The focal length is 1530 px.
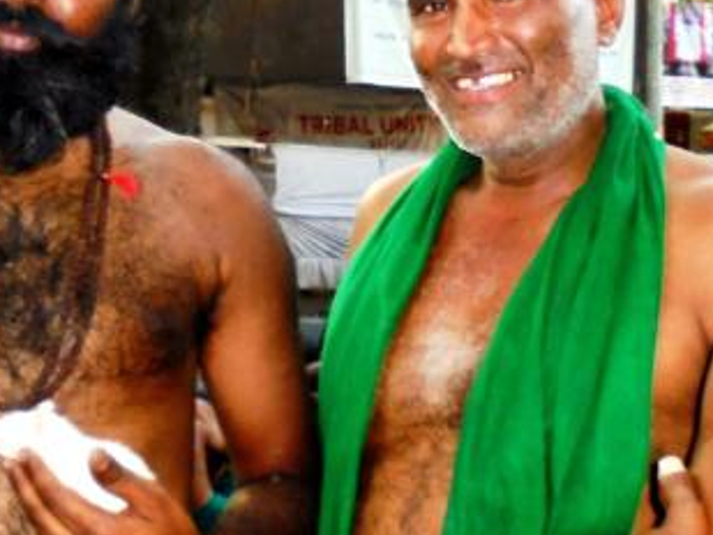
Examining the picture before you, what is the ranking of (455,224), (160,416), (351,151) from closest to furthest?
(160,416)
(455,224)
(351,151)

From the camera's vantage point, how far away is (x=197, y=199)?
2.79 m

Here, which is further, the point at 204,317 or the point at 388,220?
the point at 388,220

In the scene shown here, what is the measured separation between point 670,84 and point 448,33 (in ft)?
34.2

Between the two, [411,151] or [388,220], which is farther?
[411,151]

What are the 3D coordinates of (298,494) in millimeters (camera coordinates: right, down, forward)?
(-103, 413, 2813)

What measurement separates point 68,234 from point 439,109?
798 mm

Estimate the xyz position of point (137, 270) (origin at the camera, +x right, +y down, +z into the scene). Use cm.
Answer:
(-38, 1, 272)

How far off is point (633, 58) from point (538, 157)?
10.5 metres

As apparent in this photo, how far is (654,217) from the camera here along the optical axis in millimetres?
2893

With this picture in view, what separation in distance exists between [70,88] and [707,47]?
11.0 m

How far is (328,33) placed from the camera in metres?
12.9

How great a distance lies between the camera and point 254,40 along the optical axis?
12.4 m

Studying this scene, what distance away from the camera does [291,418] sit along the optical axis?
283 cm

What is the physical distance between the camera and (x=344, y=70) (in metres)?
12.6

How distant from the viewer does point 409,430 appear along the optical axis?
9.68ft

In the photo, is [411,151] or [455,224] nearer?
[455,224]

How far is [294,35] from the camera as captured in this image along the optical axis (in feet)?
42.6

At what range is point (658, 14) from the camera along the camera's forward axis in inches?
507

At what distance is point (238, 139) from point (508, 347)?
9417 millimetres

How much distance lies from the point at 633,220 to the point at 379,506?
73 cm

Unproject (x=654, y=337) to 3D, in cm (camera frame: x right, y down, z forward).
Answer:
(54, 13, 276)

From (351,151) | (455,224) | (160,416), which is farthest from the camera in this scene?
(351,151)
